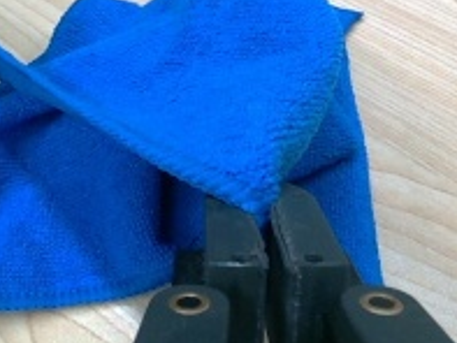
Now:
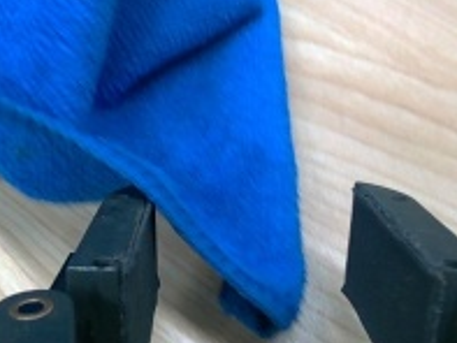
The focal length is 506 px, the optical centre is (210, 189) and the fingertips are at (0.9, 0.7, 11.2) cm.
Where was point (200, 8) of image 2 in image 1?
[313, 148]
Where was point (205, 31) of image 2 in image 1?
[312, 165]
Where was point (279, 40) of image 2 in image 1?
[367, 176]
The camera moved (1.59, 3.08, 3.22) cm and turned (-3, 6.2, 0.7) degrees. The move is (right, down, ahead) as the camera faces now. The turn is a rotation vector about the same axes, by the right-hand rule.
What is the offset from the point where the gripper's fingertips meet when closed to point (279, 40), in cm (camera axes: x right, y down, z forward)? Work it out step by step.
In image 1: (367, 176)
Lens distortion: small
With the camera's turn undone = (367, 176) rotated by (3, -6.2, -0.7) degrees = (309, 149)
Shift in y = 149 − 40 = 109 px
Pixels from centre = 149 − 189 = -40 px
Depth = (focal length × move down − pixels from centre × move ahead) / shift = (506 × 3.08 − (-40) × 3.22) / 109 = (1558.48 − (-128.8)) / 109 = 1687.28 / 109 = 15.5 cm
Right of the camera = (x − centre x) × depth / focal length = (279 − 210) × 15.5 / 506 = 2.1 cm
Down from the camera = (y − centre y) × depth / focal length = (40 − 189) × 15.5 / 506 = -4.6 cm
Offset = (right, down, depth) − fingertips = (2.1, -4.6, 15.5) − (0.9, 0.7, 11.2) = (1.2, -5.3, 4.3) cm
Between the fingers? no
